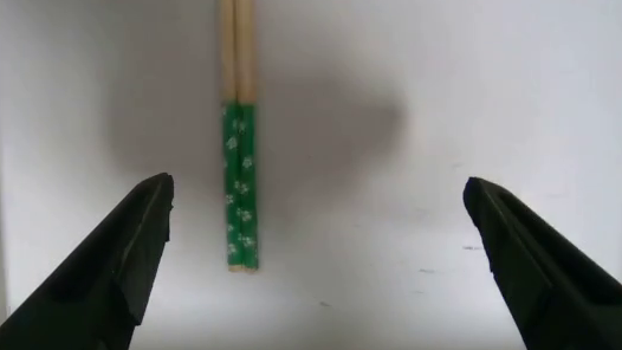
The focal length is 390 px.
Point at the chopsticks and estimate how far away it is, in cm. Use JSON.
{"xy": [238, 162], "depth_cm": 17.4}
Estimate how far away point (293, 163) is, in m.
0.18
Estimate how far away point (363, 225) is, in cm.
18.5
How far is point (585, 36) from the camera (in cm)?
17.7
